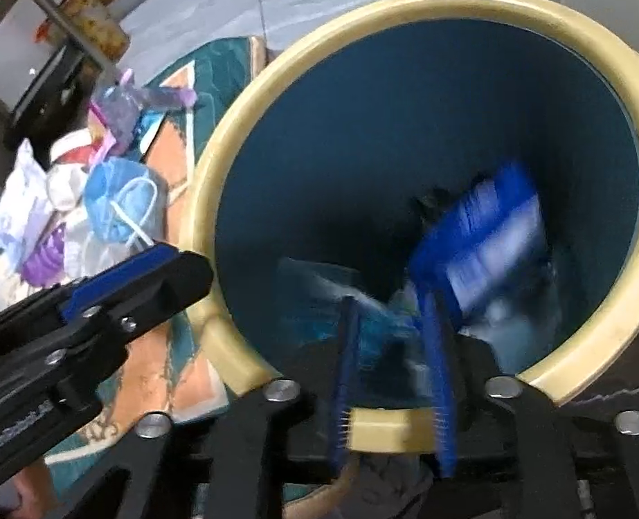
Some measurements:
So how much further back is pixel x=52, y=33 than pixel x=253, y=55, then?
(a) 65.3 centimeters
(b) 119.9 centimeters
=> a
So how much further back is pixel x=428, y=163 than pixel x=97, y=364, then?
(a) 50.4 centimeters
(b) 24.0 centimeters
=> b
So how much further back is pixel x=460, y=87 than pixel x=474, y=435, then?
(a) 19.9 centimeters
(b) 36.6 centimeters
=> a
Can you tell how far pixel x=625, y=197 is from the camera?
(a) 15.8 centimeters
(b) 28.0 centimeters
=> a
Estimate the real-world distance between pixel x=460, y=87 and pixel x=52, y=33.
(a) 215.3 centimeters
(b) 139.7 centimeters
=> b
